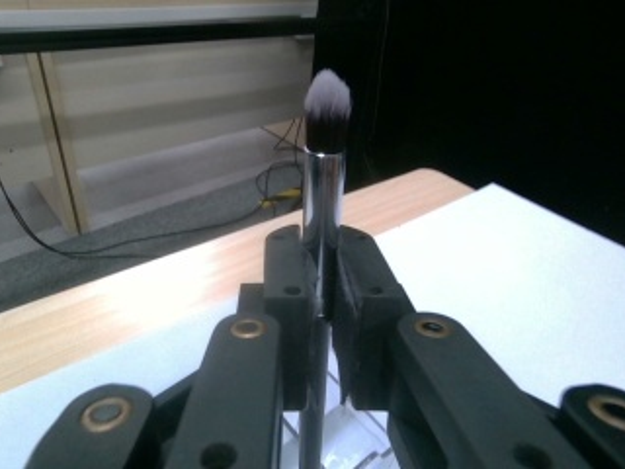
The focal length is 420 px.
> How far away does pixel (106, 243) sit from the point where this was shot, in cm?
142.6 centimeters.
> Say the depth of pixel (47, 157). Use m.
1.187 meters.
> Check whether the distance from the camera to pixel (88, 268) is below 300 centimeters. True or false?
True.
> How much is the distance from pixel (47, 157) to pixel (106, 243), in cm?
36.0 centimeters.
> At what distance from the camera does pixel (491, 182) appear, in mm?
1160 millimeters.
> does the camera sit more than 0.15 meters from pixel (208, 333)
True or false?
True.
